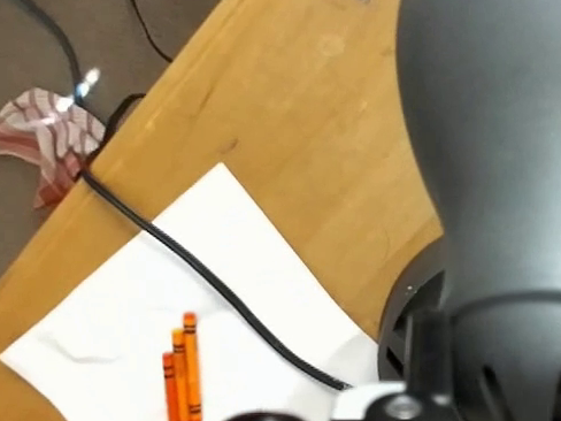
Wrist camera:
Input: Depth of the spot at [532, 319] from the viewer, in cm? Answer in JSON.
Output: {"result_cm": 14.5}
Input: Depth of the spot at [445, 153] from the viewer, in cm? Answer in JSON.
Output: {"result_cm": 18.1}
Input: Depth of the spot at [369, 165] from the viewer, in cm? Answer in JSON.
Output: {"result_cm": 55.1}
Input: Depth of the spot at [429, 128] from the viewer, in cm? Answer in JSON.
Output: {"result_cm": 18.7}
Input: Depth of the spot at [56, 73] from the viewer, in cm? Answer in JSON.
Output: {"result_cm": 136.1}
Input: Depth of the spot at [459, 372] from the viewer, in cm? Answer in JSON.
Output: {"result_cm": 15.4}
